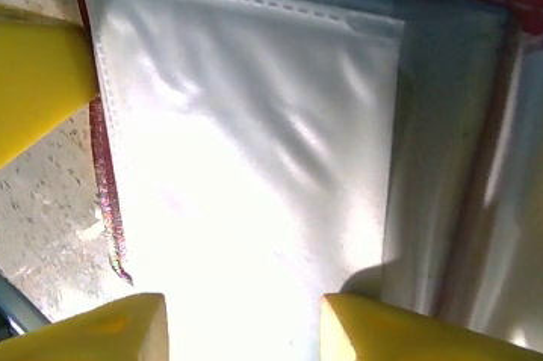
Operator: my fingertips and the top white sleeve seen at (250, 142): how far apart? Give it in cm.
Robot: Approx. 3 centimeters.
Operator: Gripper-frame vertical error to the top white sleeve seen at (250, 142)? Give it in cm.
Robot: Up by 3 centimeters.
